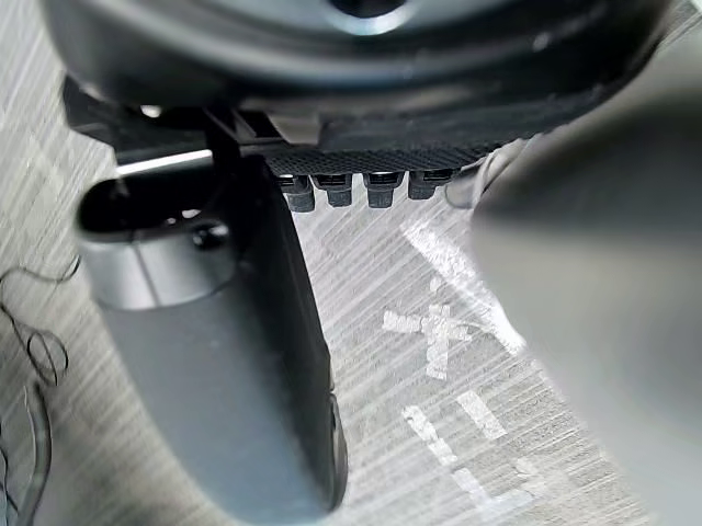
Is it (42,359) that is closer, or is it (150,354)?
(150,354)

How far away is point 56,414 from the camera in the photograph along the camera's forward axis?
1.010 meters

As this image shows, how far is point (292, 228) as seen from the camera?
6.4 cm

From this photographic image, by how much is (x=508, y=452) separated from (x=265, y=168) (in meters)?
0.761

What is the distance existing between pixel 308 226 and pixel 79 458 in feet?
3.581

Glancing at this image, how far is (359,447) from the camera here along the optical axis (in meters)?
0.738

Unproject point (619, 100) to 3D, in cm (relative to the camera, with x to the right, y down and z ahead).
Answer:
(13.4, -8.5, 16.7)

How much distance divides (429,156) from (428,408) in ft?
2.200

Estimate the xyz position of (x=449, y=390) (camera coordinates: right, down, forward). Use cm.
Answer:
(18.3, 24.1, 64.9)

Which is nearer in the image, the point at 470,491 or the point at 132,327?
the point at 132,327

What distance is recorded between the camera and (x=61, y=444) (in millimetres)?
1035

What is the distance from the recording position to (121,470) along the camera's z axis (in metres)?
0.986

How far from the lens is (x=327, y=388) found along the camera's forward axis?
0.236 ft

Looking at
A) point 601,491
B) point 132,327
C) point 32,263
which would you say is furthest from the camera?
point 32,263

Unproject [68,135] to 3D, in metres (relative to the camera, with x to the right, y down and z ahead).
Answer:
(-0.667, -0.309, 0.767)

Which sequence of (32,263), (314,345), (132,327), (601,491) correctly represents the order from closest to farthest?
(132,327)
(314,345)
(601,491)
(32,263)

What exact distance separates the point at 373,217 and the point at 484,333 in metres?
0.294

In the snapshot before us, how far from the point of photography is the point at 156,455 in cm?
93.1

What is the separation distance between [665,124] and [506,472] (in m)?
0.710

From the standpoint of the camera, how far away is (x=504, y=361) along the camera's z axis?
0.606 m

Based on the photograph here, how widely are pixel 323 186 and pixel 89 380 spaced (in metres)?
1.154

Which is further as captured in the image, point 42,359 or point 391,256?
point 42,359

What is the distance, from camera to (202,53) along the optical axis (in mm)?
39
